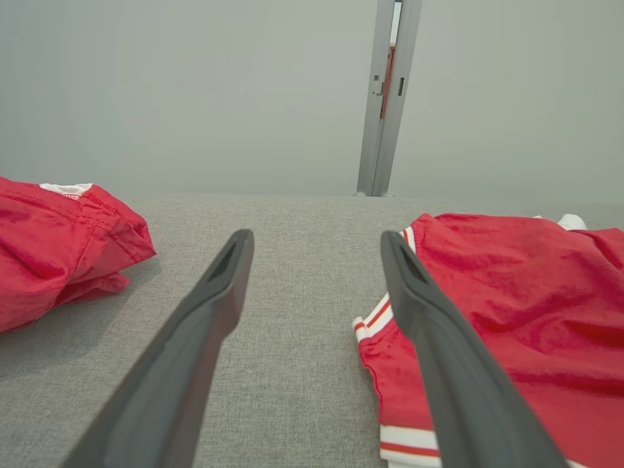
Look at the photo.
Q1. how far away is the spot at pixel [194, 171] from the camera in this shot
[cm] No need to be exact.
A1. 72 centimetres

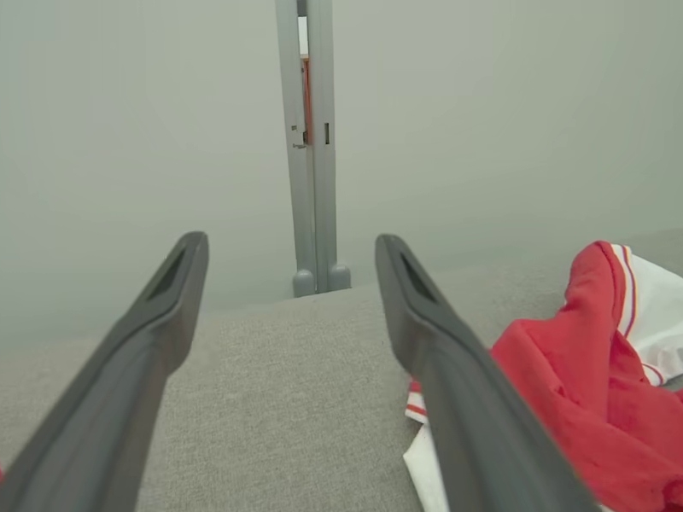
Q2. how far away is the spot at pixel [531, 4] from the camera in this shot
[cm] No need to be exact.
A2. 68 centimetres

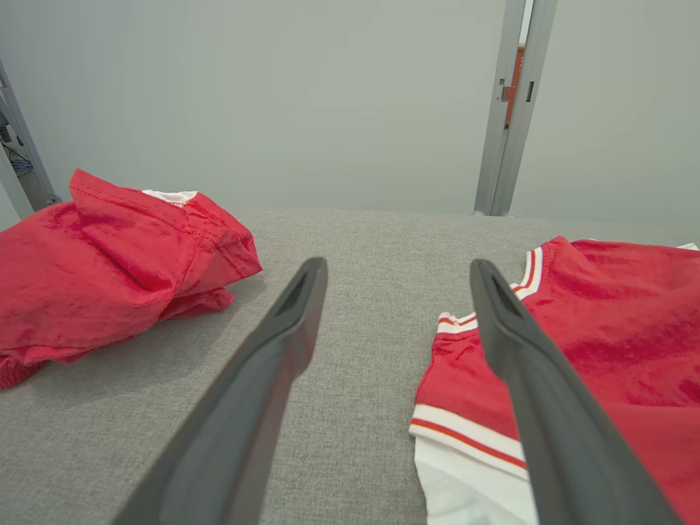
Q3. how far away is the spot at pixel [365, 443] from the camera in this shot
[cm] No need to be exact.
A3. 20 centimetres

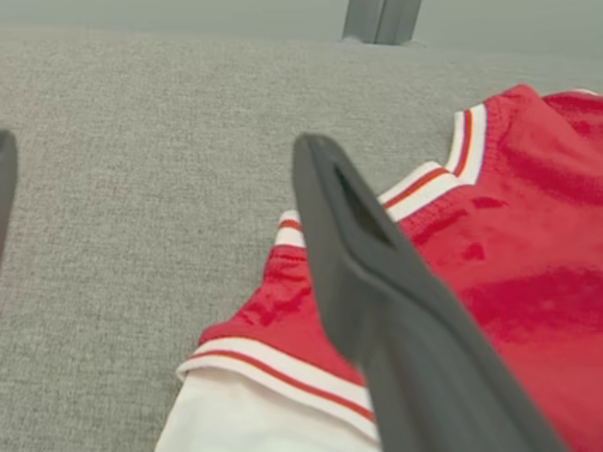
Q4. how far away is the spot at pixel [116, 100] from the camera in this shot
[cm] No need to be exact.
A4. 35 centimetres

